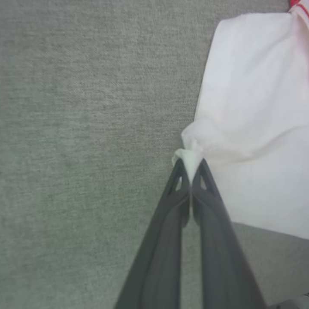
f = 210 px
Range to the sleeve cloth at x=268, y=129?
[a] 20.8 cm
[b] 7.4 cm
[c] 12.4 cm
c
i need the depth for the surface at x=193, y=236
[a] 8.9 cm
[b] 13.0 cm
b
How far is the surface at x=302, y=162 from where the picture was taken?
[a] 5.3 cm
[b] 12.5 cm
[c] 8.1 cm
b
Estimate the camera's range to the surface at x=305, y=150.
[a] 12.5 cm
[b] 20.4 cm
a
